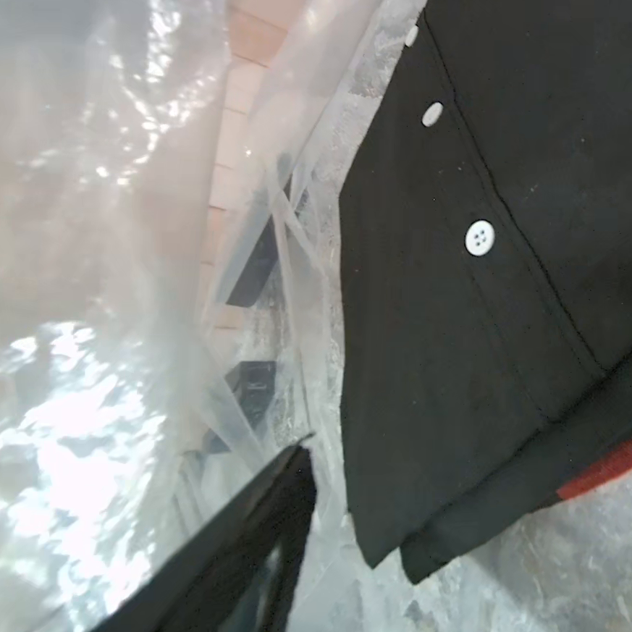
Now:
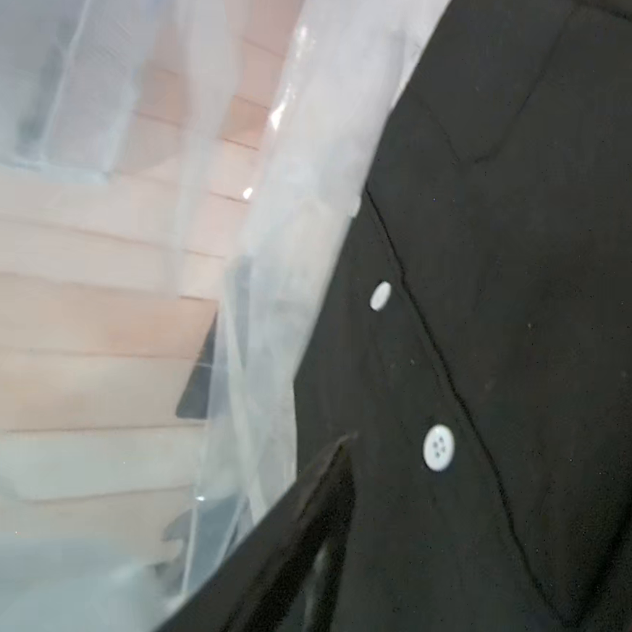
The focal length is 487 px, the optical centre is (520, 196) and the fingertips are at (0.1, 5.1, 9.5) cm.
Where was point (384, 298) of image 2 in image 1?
[436, 116]
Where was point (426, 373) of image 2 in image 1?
[471, 178]
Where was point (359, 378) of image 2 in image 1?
[405, 184]
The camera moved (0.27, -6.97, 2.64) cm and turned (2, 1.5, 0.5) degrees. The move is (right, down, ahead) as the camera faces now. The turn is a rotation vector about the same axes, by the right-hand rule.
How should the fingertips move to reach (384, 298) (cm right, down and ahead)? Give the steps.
Same point in image 1: (436, 116)
Lens distortion: small, but non-square pixels can throw off triangulation
Estimated depth ≈ 20.7 cm
Right of the camera ≈ -5.8 cm
Down from the camera ≈ 4.0 cm
Offset = (right, down, depth) − fingertips = (-5.8, 4.0, 20.7) − (0.1, 5.1, 9.5) = (-5.9, -1.1, 11.2) cm
If I closed now, would that point be between the fingertips? no
